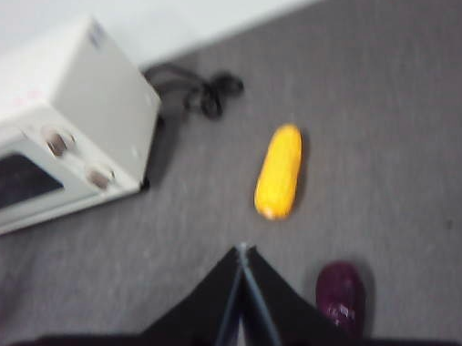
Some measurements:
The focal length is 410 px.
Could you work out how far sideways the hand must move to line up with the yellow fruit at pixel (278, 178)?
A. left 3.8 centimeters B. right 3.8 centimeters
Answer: B.
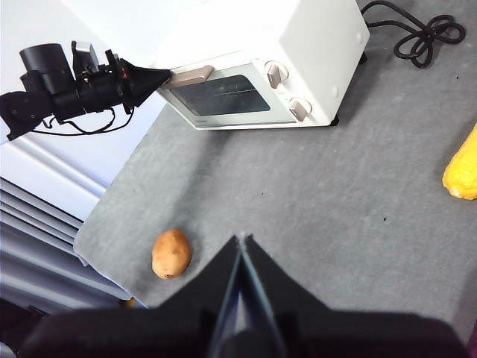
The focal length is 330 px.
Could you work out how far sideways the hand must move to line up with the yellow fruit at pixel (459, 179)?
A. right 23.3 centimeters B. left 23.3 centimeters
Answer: A.
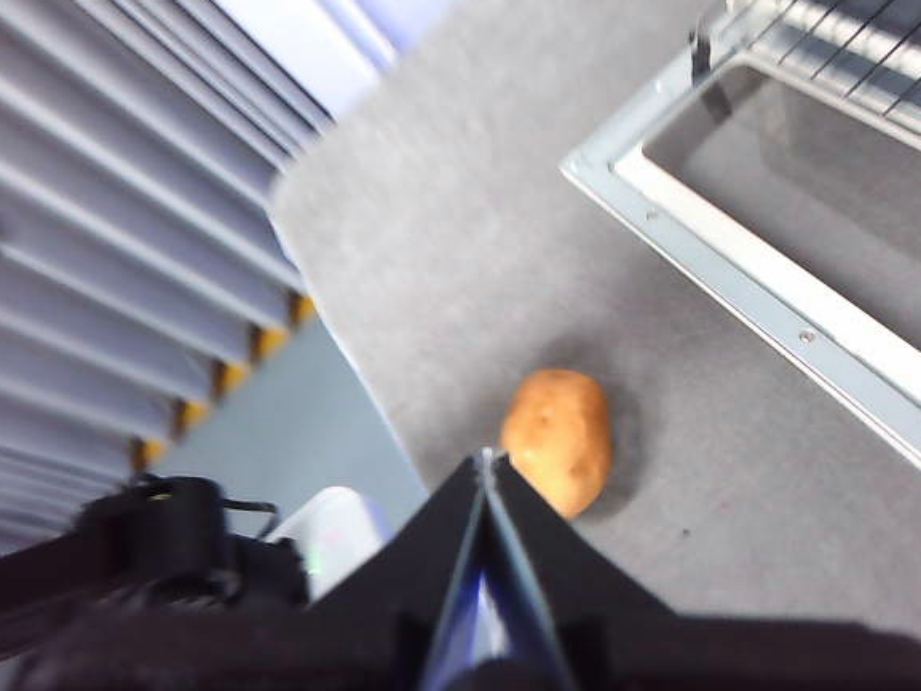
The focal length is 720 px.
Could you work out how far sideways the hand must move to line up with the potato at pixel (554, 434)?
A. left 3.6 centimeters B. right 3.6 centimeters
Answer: B.
